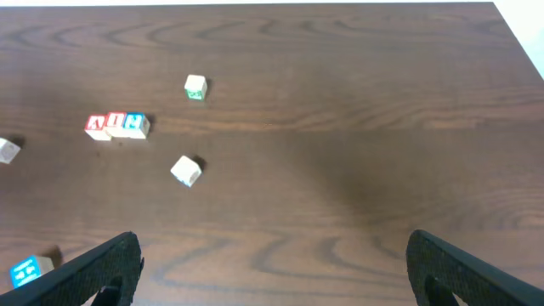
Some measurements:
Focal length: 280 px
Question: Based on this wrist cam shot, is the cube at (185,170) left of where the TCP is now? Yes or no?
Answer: yes

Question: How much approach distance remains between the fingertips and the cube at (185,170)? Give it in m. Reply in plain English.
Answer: Only counting the approach direction, the cube at (185,170) is forward of the fingertip plane by 0.291 meters.

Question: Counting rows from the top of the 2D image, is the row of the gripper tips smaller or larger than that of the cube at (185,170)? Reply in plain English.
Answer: The row number is larger for the gripper tips.

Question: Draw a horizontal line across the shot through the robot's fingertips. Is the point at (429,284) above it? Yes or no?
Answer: No.

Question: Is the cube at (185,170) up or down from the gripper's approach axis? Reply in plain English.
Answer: In the gripper's own frame, the vertical direction toward the cube at (185,170) is down.

